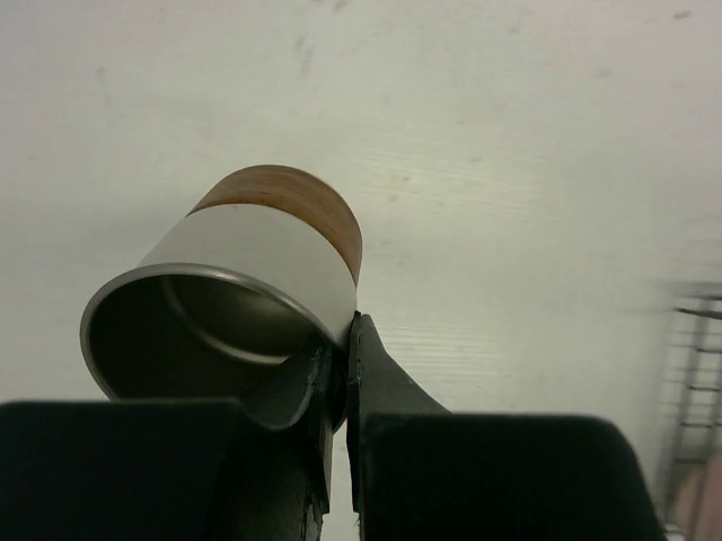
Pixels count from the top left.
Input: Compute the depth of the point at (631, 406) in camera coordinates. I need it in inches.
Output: About 14 inches.
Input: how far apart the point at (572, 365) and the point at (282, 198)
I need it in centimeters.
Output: About 29 centimeters.
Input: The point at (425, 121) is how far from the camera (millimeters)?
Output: About 299 millimeters.
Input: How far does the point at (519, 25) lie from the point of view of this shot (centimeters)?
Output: About 30 centimeters.
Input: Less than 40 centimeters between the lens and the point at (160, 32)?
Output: Yep.
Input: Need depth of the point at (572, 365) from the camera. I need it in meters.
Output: About 0.34 meters.
